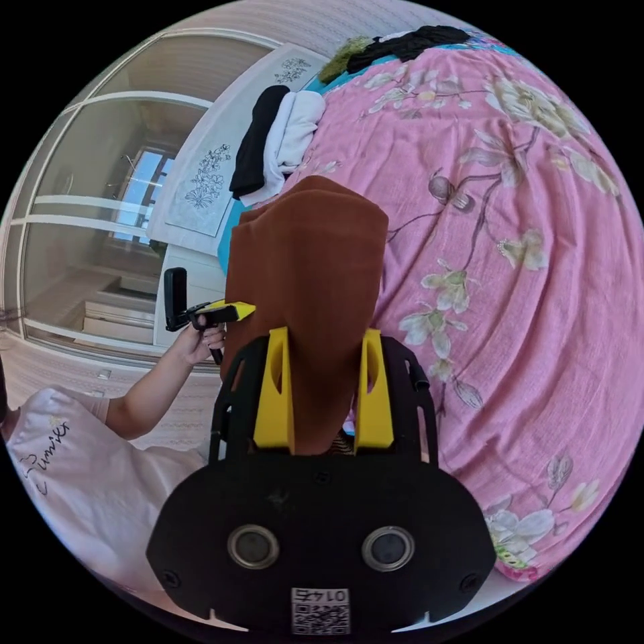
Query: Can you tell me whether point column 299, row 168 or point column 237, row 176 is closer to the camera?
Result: Looks like point column 299, row 168.
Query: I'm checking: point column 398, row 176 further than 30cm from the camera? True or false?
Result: false
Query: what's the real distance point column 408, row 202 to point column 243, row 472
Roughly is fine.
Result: About 20cm, straight-line.
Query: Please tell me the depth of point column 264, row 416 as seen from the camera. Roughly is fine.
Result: Point column 264, row 416 sits about 7cm away.
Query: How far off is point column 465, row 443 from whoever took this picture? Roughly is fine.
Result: 8cm, roughly.
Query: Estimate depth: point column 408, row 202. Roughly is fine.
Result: Estimated at 13cm.
